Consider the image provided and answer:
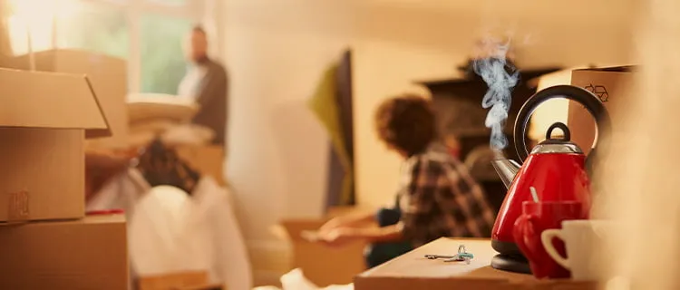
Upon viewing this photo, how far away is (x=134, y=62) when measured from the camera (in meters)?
5.12

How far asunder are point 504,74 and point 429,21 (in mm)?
3344

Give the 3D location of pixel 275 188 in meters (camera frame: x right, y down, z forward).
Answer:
(-0.45, 0.30, 5.53)

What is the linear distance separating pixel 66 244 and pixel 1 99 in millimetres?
266

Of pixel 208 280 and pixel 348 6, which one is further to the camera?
pixel 348 6

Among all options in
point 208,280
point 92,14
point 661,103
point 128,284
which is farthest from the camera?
point 92,14

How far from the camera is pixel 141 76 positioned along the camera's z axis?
518 cm

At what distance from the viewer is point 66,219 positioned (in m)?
1.41

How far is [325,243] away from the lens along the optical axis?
282 centimetres

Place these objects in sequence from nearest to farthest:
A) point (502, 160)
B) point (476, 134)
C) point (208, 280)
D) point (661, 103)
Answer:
point (661, 103) < point (502, 160) < point (208, 280) < point (476, 134)

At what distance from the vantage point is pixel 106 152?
2732mm

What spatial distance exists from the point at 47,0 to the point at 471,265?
1.00 metres

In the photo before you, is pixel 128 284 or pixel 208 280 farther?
pixel 208 280

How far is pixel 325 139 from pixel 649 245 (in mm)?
4469

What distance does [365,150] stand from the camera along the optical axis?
501cm

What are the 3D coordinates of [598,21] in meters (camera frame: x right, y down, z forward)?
(1.33, -0.63, 4.09)

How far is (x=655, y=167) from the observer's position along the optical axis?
0.80m

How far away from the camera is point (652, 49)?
0.82m

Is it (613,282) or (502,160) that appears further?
(502,160)

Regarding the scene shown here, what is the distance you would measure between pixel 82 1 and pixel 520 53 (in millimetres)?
2559

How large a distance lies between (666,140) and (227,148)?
4858 millimetres

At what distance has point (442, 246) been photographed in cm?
121

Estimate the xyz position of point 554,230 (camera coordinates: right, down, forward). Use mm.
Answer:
(232, 93, 864)
